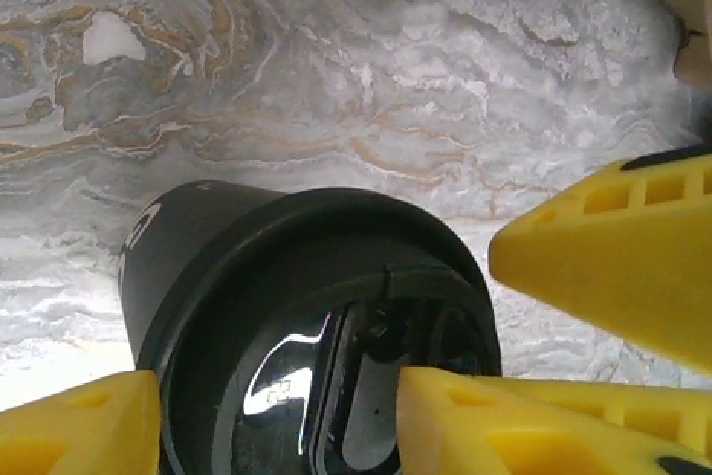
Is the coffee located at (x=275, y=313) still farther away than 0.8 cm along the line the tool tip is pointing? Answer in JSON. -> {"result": true}
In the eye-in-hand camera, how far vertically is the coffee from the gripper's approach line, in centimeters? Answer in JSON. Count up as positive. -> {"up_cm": 0.2}
